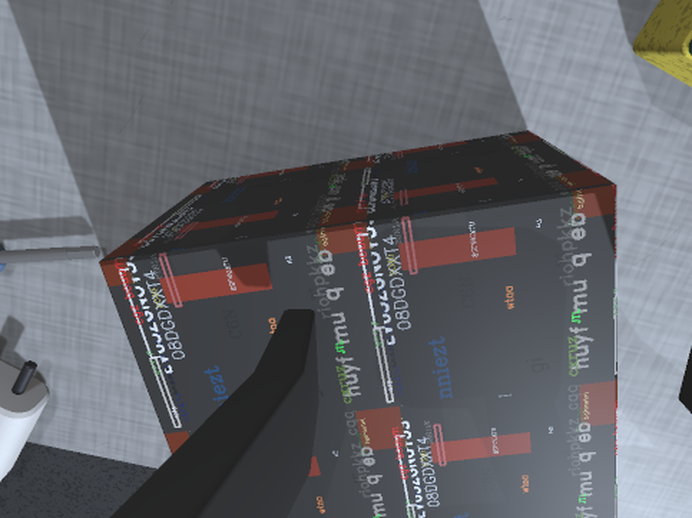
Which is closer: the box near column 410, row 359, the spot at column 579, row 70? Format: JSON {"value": "box near column 410, row 359"}
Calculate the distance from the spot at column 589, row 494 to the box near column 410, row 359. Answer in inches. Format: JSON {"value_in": 2.4}
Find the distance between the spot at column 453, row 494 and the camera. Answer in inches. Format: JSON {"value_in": 5.3}
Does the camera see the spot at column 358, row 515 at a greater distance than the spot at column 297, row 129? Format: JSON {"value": false}
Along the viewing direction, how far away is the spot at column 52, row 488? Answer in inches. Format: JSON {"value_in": 9.7}
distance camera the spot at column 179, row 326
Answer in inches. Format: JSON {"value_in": 4.8}
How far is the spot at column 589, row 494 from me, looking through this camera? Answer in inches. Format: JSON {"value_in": 5.2}
